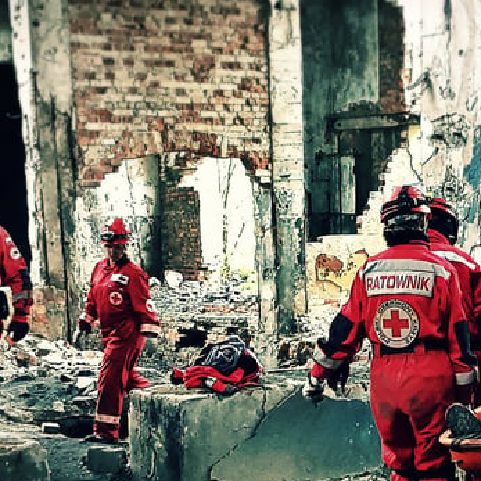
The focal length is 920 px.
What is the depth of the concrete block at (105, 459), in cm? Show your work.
Opposite edges: (82, 460), (128, 460)
True span: about 33.9 cm
Span in the image = 128 - 82 = 46 px
Depth = focal length * true span / span in the image = 920 * 33.9 / 46 = 678.0 cm
